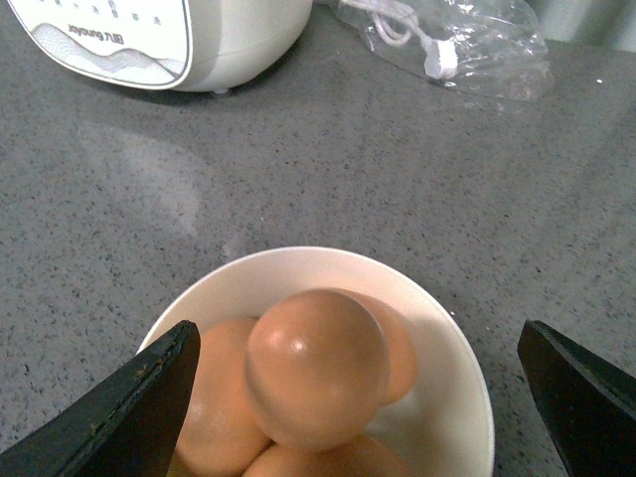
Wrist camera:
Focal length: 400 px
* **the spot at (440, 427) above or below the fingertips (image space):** below
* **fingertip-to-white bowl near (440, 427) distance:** 65 mm
